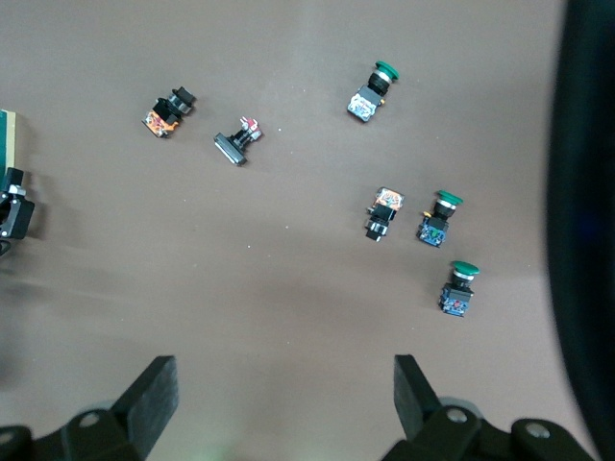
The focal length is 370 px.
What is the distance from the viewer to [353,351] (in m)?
0.601

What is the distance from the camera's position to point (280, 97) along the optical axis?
0.538 meters

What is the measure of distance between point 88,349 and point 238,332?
262 millimetres

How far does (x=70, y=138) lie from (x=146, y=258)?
0.708 feet

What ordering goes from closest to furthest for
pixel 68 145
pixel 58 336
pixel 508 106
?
pixel 508 106 < pixel 68 145 < pixel 58 336

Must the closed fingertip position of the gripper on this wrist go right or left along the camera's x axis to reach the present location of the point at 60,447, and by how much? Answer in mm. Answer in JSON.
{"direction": "left", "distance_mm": 56}

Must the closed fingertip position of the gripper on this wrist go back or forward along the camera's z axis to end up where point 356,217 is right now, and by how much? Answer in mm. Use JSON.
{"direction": "forward", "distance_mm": 399}

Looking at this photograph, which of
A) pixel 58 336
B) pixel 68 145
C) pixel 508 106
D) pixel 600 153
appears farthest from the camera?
pixel 58 336

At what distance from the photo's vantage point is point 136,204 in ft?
1.894

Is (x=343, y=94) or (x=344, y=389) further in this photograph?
(x=344, y=389)

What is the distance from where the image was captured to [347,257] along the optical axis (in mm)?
575

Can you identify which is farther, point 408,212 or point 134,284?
point 134,284

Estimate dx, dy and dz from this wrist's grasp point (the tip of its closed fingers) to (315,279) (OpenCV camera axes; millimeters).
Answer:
(20, 14, 419)

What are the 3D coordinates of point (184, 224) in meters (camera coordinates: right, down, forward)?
(-0.195, -0.012, 0.579)

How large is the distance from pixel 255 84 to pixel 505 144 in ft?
1.224

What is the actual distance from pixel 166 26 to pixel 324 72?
0.236 meters

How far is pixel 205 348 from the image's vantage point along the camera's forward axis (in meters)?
0.614

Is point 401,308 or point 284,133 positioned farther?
point 401,308

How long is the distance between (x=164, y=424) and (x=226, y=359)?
1.653ft

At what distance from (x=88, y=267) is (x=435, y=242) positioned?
54.8 centimetres

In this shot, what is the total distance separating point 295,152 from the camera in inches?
21.68

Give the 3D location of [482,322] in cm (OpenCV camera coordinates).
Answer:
(27.2, 14.2, 58.2)

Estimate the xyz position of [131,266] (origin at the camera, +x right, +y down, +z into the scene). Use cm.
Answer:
(-28.8, 5.6, 59.6)

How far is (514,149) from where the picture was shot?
53.4 cm

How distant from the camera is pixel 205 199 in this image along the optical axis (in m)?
0.570

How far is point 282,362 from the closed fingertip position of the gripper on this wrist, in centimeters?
47.4

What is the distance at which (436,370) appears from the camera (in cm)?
59.9
